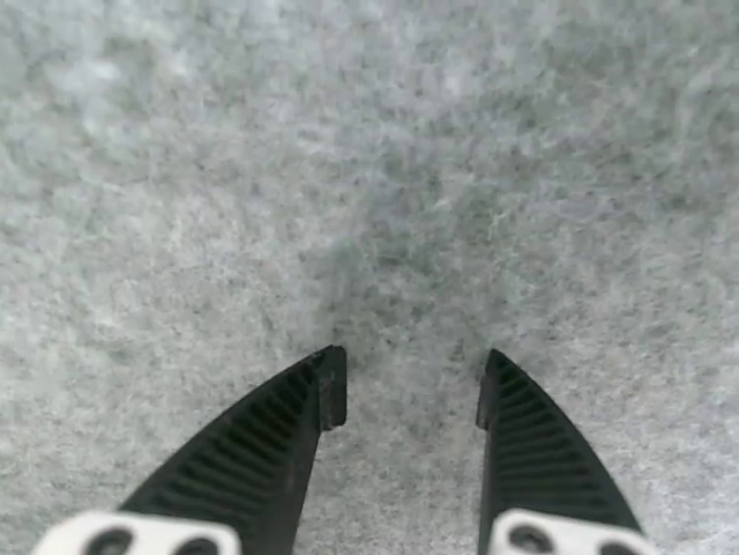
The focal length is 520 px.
more remote of the point at (355, 370) and the grey mat at (346, 175): the point at (355, 370)
more remote of the point at (673, 147) and the point at (146, 513): the point at (673, 147)
the point at (355, 370)–the grey mat at (346, 175) distance: 4.7 cm
